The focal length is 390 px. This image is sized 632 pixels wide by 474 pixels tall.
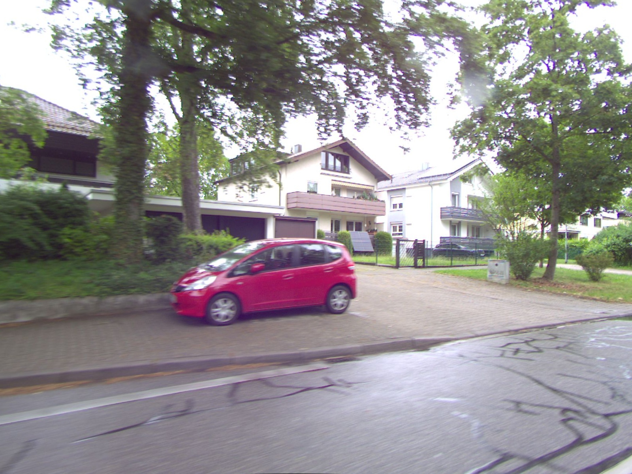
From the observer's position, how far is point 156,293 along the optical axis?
821 cm

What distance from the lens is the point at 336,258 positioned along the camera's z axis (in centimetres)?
823

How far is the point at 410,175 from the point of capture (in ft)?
138

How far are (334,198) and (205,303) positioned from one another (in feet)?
83.7

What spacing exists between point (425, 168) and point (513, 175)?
1063 inches

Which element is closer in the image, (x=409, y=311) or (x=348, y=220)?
(x=409, y=311)

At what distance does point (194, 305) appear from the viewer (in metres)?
6.74

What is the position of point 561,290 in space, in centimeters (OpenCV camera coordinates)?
(828, 175, 1357)

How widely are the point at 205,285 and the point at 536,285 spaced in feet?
40.3

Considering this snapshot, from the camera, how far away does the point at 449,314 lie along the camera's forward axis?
864 cm

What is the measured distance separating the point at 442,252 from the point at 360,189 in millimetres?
16577

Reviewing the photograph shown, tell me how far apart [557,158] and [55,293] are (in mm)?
18054

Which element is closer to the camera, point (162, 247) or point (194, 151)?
point (162, 247)

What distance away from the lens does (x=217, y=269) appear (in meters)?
7.06

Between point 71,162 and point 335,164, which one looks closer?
point 71,162

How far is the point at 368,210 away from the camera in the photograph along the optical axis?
3419 cm

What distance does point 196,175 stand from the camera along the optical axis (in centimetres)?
1490

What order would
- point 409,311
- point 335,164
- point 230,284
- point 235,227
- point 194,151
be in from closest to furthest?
1. point 230,284
2. point 409,311
3. point 194,151
4. point 235,227
5. point 335,164

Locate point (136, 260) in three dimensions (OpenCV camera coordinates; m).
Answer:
(-4.26, 0.53, 9.02)

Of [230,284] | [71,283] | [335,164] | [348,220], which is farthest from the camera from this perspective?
[348,220]

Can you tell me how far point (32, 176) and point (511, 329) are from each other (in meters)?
20.5

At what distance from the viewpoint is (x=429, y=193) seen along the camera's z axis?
38.7 m

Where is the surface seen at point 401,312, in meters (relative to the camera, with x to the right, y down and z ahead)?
(1.86, 1.58, 8.55)
